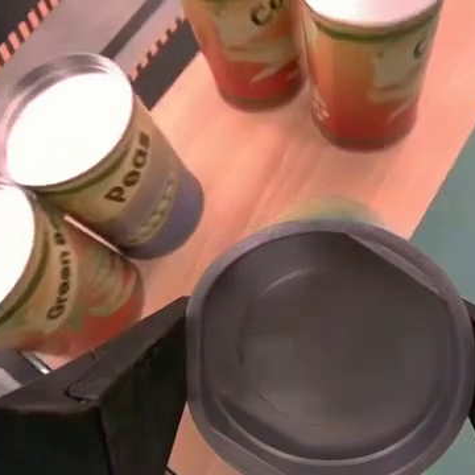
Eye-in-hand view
The short can at (367, 34) lies roughly 0.13 metres from the fingertips.
